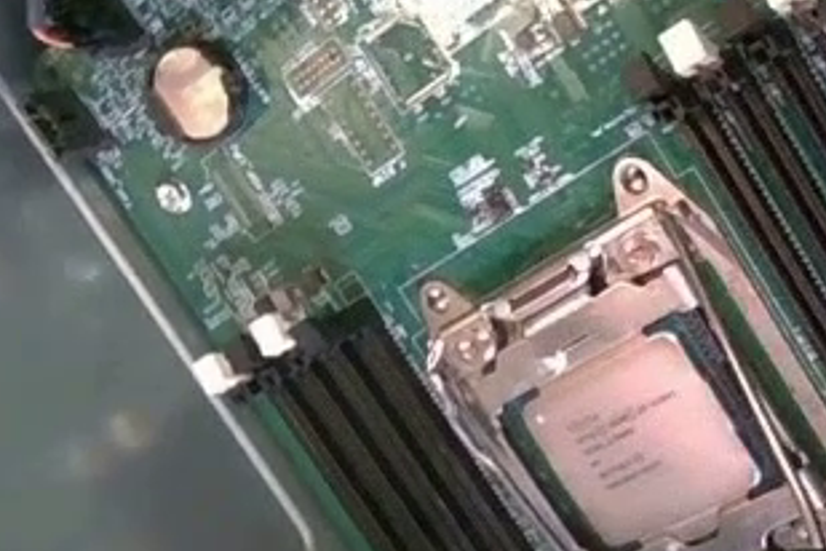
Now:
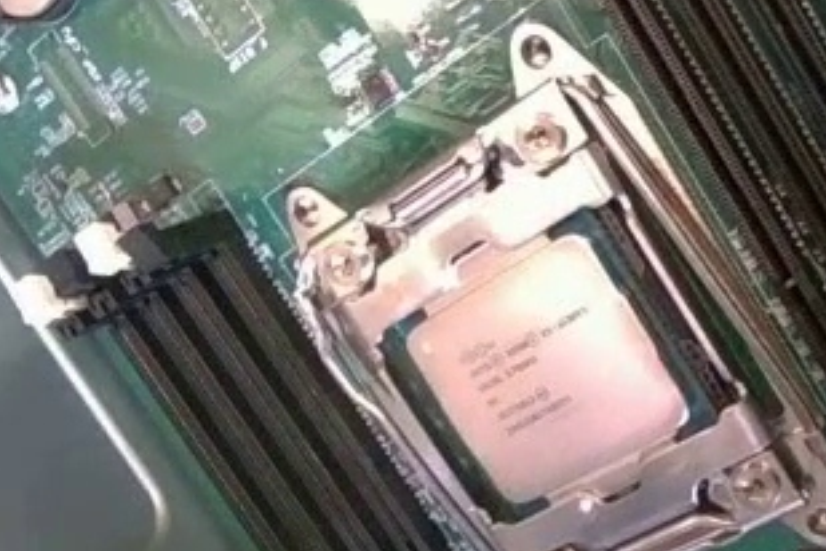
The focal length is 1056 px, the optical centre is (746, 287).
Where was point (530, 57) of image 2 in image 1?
[629, 184]
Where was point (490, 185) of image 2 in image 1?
[594, 290]
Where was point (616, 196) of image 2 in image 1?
[700, 302]
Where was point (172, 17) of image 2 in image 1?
[325, 140]
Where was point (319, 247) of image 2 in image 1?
[448, 332]
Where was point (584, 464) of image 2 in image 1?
[671, 514]
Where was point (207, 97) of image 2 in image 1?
[353, 205]
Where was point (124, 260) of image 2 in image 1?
[289, 344]
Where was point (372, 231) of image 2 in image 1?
[495, 322]
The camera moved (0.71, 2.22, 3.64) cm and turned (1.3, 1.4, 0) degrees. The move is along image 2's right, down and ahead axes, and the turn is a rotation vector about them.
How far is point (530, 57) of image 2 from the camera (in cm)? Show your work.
Match in image 1: (629, 184)
Lens distortion: small
With the camera's turn undone = (629, 184) rotated by (-1.3, -1.4, 0) degrees = (603, 208)
Disparity in y = 208 − 57 = 151 px
Pixels from centre = 208 − 287 = -79 px
Depth = (focal length × move down − pixels from centre × move ahead) ÷ disparity = (1056 × 2.22 − (-79) × 3.64) ÷ 151 = (2344.32 − (-287.56)) ÷ 151 = 2631.88 ÷ 151 = 17.4 cm
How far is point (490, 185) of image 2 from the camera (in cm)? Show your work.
Match in image 1: (594, 290)
Lens distortion: small
With the camera's turn undone = (594, 290) rotated by (-1.3, -1.4, 0) degrees = (568, 314)
Disparity in y = 314 − 185 = 129 px
Pixels from centre = 314 − 287 = 27 px
Depth = (focal length × move down − pixels from centre × move ahead) ÷ disparity = (1056 × 2.22 − 27 × 3.64) ÷ 129 = (2344.32 − 98.28) ÷ 129 = 2246.04 ÷ 129 = 17.4 cm
